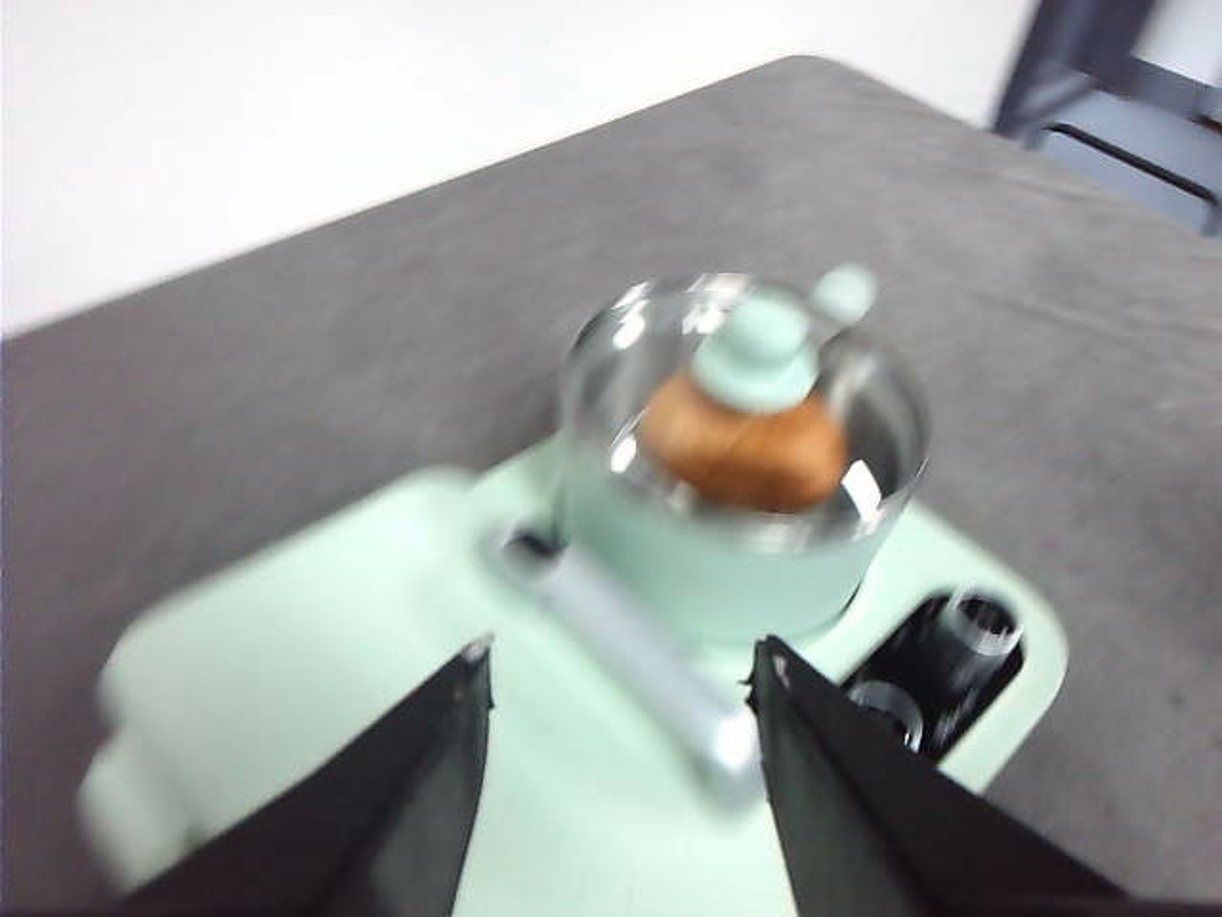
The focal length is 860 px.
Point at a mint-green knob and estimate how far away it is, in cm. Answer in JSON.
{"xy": [757, 363], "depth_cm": 34.2}
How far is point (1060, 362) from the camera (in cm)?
64.9
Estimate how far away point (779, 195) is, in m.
0.767
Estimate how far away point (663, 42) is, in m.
0.821
